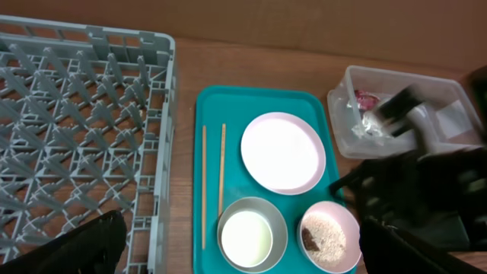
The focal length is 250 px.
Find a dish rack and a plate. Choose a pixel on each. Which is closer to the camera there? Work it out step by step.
Dish rack: pixel (88, 93), depth ≈ 47.8 cm
Plate: pixel (281, 145), depth ≈ 54.2 cm
Comparison: 47.8 < 54.2
Answer: dish rack
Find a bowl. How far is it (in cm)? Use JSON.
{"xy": [253, 205], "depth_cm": 44.5}
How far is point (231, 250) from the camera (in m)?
0.430
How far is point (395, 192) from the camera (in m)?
0.241
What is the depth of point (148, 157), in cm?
47.4
